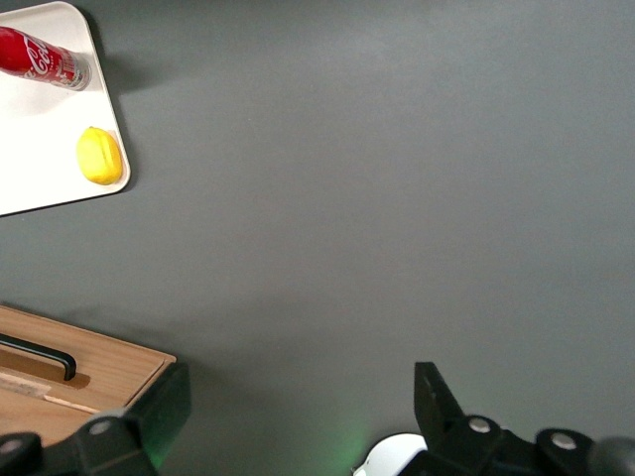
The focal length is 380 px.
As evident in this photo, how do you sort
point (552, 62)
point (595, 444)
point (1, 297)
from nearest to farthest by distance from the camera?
point (595, 444)
point (552, 62)
point (1, 297)

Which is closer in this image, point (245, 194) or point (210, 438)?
point (245, 194)

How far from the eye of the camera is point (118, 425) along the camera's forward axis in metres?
0.098

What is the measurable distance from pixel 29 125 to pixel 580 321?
0.926 metres

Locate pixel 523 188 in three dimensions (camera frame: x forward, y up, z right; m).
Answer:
(0.583, 0.076, 0.309)

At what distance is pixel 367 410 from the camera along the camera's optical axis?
2.175 ft

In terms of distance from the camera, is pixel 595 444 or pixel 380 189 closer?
pixel 595 444

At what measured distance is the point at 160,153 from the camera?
57.7 centimetres

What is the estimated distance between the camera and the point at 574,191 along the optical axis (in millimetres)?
583

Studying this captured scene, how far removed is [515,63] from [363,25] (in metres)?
0.226

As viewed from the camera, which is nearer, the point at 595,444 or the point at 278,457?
the point at 595,444

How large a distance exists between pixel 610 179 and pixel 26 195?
0.906 meters

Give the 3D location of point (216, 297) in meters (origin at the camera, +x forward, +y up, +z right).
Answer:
(0.623, -0.097, -0.171)

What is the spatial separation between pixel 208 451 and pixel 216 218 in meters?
0.427

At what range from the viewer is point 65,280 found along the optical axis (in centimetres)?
62.2

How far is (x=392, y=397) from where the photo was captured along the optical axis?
2.157ft

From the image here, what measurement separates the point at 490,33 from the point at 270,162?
36.5cm

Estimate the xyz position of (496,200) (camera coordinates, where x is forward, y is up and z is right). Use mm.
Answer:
(587, 58, 269)

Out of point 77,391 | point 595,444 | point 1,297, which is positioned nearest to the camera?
point 595,444

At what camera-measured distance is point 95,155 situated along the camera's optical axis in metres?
0.547

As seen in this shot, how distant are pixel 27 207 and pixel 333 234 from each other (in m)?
0.486

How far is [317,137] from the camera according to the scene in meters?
0.569

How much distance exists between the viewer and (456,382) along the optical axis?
25.60 inches
